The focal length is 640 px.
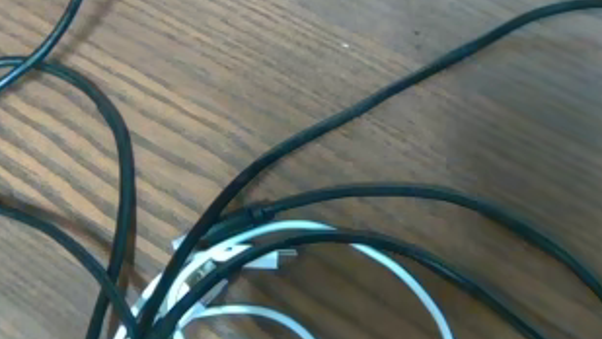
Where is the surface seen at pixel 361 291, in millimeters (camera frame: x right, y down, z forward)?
(21, 44, 231)

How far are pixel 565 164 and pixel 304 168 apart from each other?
9.9cm

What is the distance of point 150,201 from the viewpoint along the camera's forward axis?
244 mm

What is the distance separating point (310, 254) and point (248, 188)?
0.036 m

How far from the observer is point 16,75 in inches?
10.27

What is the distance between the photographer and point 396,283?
232 mm

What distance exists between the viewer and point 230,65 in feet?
0.881

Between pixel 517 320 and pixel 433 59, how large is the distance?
0.358 ft

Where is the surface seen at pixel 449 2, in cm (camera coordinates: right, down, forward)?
(6.2, -7.1, 28.1)

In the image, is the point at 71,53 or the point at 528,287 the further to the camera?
the point at 71,53

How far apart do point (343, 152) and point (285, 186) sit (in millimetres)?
27

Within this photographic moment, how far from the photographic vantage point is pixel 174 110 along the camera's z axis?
26.0 centimetres

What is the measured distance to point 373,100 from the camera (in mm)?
260

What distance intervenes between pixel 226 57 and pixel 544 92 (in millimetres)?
129

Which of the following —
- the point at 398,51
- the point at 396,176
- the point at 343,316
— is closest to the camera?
the point at 343,316

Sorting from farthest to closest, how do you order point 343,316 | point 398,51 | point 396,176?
point 398,51, point 396,176, point 343,316

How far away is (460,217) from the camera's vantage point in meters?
0.243

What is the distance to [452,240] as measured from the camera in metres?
0.239

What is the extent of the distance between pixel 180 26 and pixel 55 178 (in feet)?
0.281

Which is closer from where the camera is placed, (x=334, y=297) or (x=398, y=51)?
(x=334, y=297)

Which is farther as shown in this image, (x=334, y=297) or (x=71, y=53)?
(x=71, y=53)

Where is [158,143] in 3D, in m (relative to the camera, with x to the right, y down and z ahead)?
(-0.058, -0.011, 0.254)

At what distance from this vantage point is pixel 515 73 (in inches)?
10.52
